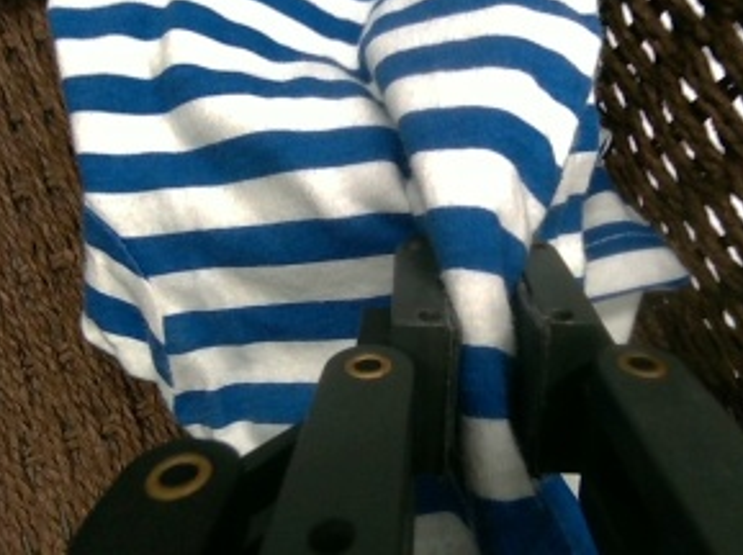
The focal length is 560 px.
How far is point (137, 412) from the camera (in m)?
0.162
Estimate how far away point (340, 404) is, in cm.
6.5
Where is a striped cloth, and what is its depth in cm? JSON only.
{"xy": [330, 88], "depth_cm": 12.1}
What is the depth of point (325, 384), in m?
0.068
